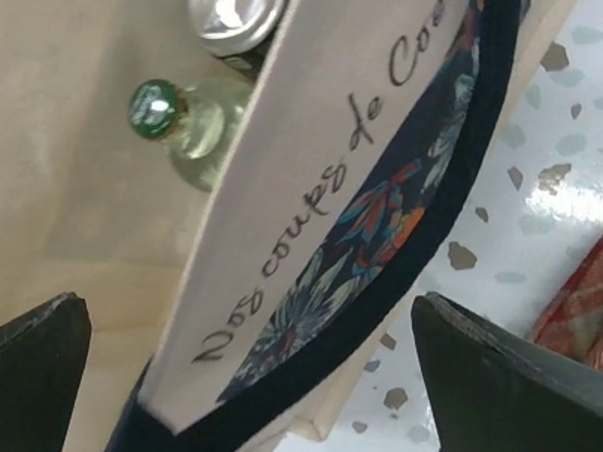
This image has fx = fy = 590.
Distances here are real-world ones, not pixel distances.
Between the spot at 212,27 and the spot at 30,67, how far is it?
0.085 m
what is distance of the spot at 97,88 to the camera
0.293 m
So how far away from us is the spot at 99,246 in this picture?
0.329 m
